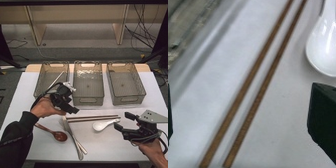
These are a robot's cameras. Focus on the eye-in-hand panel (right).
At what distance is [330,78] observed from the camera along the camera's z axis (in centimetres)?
23.2

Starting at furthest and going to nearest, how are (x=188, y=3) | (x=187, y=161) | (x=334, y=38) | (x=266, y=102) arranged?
(x=334, y=38)
(x=266, y=102)
(x=187, y=161)
(x=188, y=3)

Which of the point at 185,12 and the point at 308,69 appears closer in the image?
the point at 185,12

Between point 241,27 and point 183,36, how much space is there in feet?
0.226

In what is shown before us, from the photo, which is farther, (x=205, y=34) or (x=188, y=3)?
(x=205, y=34)

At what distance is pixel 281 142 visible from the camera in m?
0.206

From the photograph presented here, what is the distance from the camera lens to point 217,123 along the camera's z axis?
0.196 m

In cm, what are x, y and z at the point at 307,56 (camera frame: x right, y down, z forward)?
(5.1, -2.5, 21.2)

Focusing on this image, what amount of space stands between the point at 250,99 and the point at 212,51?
5.8 centimetres

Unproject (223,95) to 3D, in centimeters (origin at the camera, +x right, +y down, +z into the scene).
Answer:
(-2.7, 1.0, 20.3)

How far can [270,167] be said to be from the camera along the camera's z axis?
198mm

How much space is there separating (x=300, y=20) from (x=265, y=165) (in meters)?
0.152

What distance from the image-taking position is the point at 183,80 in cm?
19.8

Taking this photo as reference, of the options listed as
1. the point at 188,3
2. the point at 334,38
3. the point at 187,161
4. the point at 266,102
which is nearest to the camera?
the point at 188,3

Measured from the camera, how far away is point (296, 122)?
213mm

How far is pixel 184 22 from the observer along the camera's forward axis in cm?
16.4

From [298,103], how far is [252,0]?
11.7 centimetres

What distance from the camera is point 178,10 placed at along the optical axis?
0.134 metres

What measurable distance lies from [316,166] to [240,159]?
0.229ft

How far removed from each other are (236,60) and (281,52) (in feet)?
0.152

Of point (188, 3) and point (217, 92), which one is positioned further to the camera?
point (217, 92)

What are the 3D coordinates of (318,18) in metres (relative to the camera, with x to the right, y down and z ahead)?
(0.071, -0.071, 0.246)

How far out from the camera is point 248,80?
0.211 m
